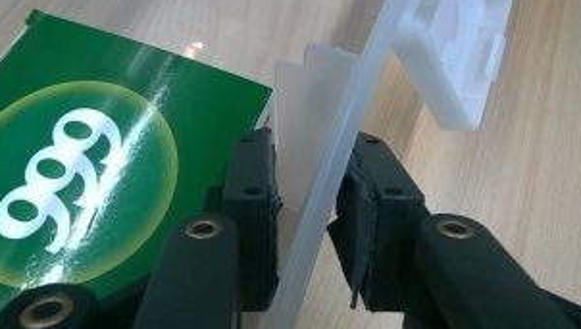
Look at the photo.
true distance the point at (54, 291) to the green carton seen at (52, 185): 4.4 cm
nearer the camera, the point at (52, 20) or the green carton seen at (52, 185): the green carton seen at (52, 185)
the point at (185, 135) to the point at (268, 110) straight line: 2.2 cm
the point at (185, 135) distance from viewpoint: 10.4 cm
